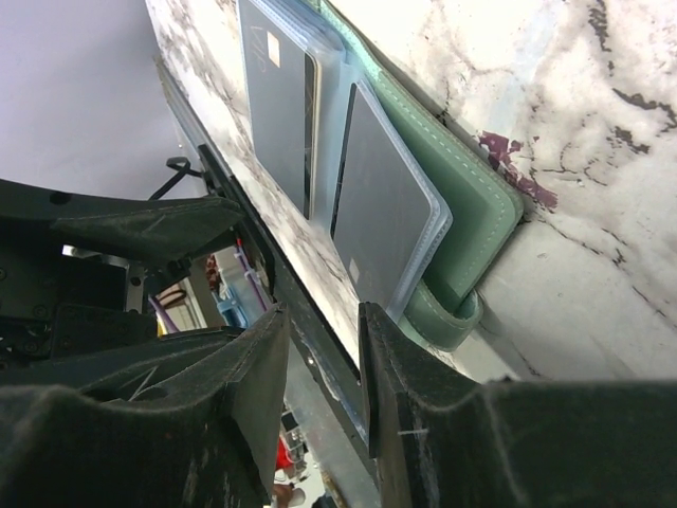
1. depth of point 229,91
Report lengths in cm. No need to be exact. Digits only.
30
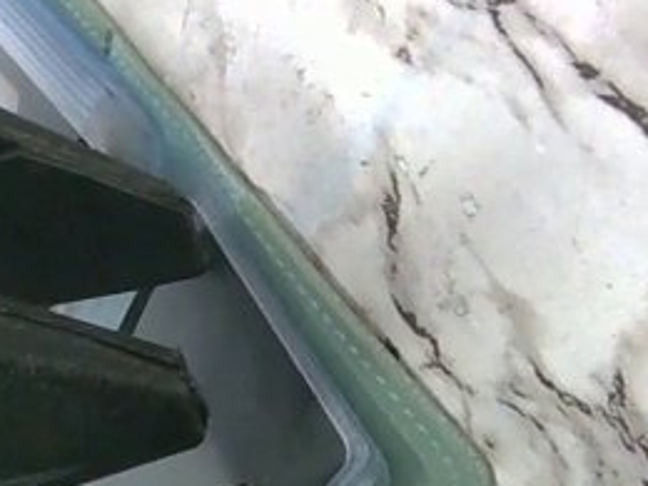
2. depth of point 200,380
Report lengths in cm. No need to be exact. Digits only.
16
